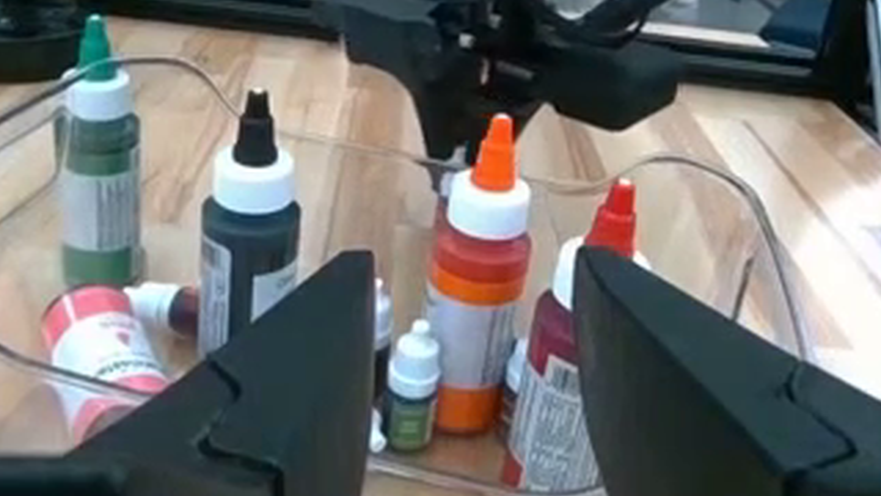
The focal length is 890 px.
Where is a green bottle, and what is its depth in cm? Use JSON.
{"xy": [103, 133], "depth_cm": 36.3}
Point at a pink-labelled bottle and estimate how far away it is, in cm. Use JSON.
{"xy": [549, 461], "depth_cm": 29.5}
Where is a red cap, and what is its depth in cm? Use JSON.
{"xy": [618, 221], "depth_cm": 26.9}
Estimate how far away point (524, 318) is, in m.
0.411
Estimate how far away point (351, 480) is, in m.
0.086
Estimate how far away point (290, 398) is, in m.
0.069
